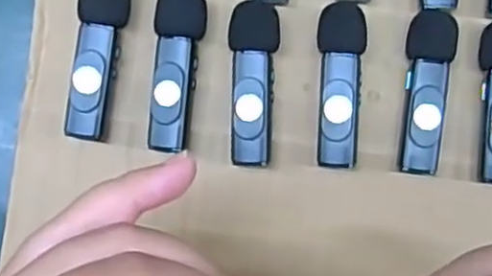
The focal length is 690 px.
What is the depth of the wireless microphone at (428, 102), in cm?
27.7
